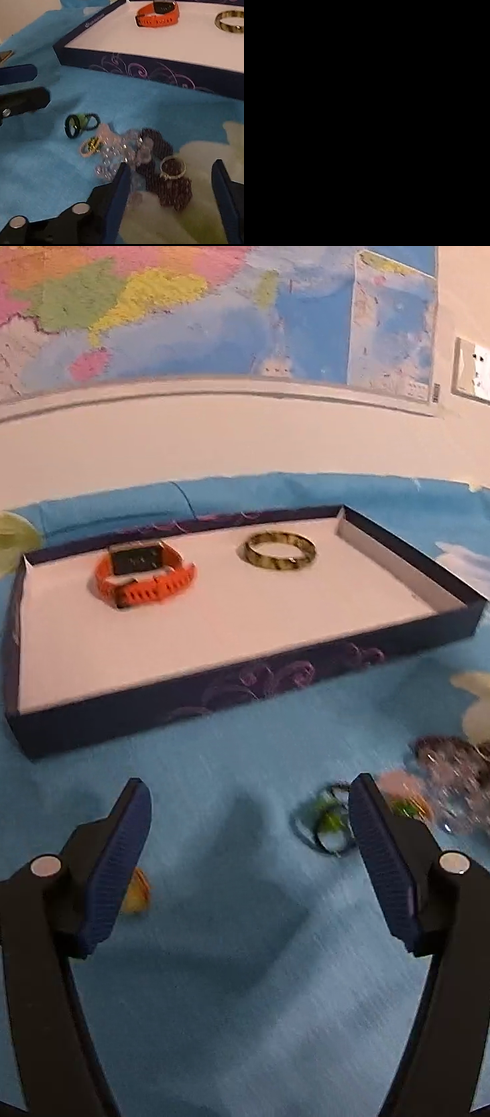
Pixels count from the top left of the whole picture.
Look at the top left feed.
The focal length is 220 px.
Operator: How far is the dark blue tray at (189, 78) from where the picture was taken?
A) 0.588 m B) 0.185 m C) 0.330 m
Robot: B)
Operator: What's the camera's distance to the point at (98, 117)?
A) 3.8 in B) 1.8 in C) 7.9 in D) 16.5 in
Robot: C)
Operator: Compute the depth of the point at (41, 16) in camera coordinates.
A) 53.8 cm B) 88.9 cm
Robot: A)
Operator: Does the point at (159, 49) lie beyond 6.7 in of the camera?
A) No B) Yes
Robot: B)
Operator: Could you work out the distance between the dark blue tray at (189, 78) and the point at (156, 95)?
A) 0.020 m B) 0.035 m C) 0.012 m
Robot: B)
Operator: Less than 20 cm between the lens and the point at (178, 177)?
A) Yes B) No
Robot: A)
